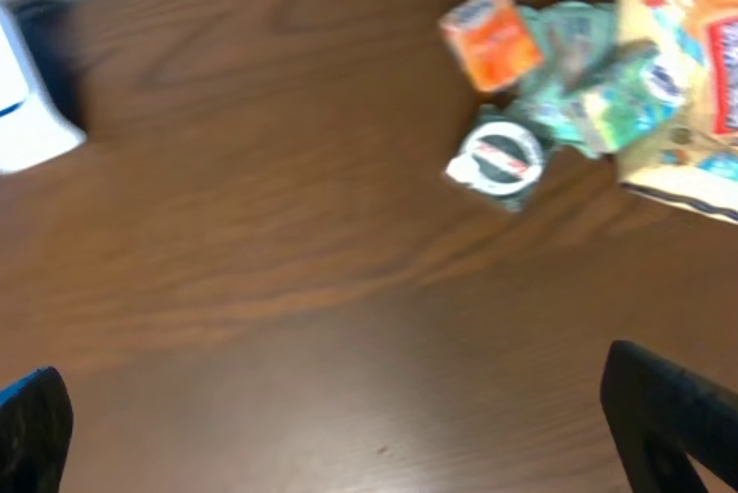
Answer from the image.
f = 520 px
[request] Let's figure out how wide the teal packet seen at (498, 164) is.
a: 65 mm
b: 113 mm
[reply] a
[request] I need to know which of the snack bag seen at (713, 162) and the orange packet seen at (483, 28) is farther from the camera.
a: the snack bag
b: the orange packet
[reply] b
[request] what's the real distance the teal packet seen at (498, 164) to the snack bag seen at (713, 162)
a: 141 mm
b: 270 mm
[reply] a
